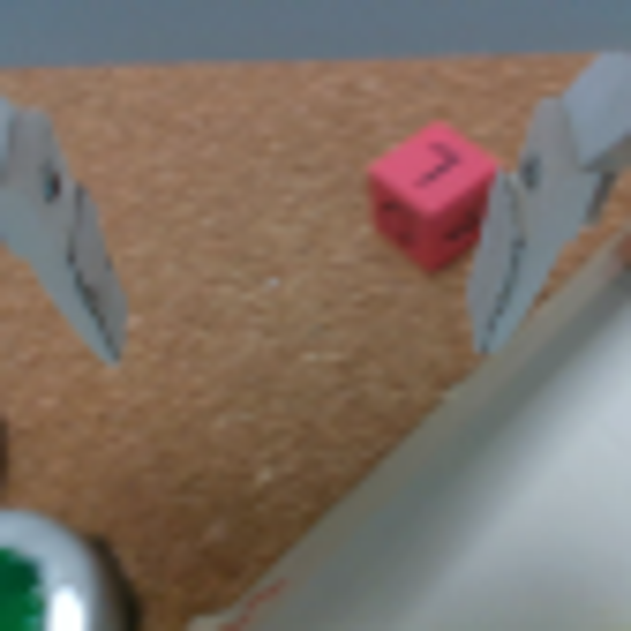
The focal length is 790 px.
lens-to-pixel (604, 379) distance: 280 mm
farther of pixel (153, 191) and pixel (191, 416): Pixel (153, 191)
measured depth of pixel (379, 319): 299 mm
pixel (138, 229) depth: 330 mm
